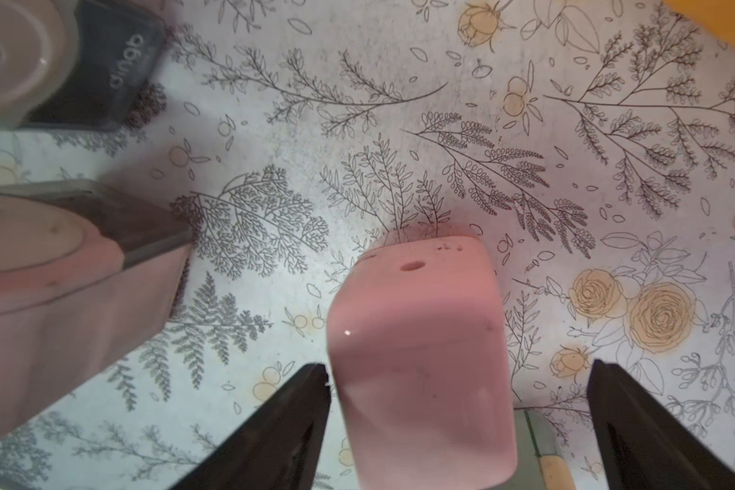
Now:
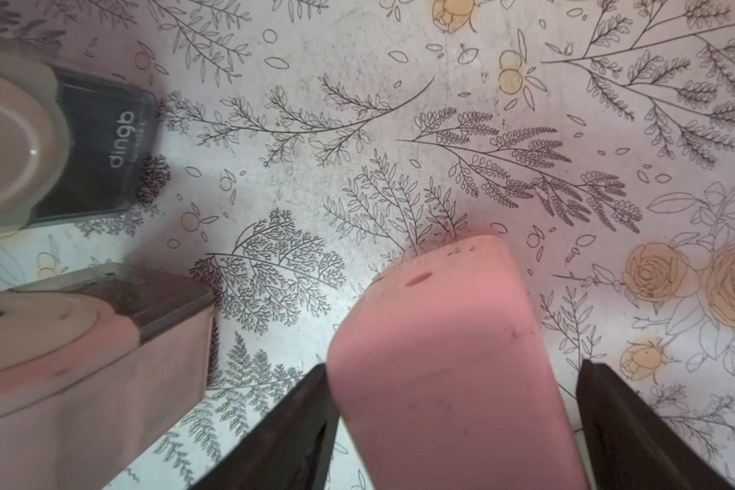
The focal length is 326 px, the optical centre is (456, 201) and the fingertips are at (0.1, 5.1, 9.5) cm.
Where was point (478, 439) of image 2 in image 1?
[439, 406]
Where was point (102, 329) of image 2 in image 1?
[90, 249]
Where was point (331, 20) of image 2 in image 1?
[362, 1]
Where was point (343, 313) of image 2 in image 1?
[320, 276]
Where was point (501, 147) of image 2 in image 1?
[493, 160]
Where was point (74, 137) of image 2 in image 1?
[81, 51]
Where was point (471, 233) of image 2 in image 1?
[453, 230]
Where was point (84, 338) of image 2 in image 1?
[74, 254]
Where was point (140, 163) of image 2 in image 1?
[137, 87]
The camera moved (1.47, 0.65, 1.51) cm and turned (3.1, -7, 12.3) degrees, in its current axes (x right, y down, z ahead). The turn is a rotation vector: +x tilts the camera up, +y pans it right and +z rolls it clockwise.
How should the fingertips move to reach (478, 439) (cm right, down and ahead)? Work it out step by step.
In image 1: (439, 406)
Lens distortion: small
Corrected for the turn = (439, 406) rotated by (-3.1, 7, -12.3) degrees = (527, 428)
Disparity in x = 527 − 478 = 49 px
Pixels from centre = 527 − 456 = 71 px
Depth = (focal length × move right − pixels from centre × move ahead) / disparity = (326 × 1.47 − 71 × 1.51) / 49 = (479.22 − 107.21) / 49 = 372.01 / 49 = 7.6 cm
Right of the camera ≈ 0.5 cm
Down from the camera ≈ 5.2 cm
From the fingertips = (right, down, depth) − fingertips = (0.5, 5.2, 7.6) − (0.1, 5.1, 9.5) = (0.4, 0.1, -1.9) cm
Between the fingers? yes
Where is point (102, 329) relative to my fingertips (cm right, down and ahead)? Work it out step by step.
In image 1: (90, 249)
Lens distortion: small
Corrected for the turn = (90, 249) rotated by (-3.1, 7, -12.3) degrees = (183, 326)
Disparity in x = 183 − 102 = 81 px
Pixels from centre = 183 − 456 = -273 px
Depth = (focal length × move right − pixels from centre × move ahead) / disparity = (326 × 1.47 − (-273) × 1.51) / 81 = (479.22 − (-412.23)) / 81 = 891.45 / 81 = 11.0 cm
Right of the camera ≈ -12.0 cm
Down from the camera ≈ 4.1 cm
From the fingertips = (right, down, depth) − fingertips = (-12.0, 4.1, 11.0) − (0.1, 5.1, 9.5) = (-12.1, -1.0, 1.5) cm
Between the fingers? no
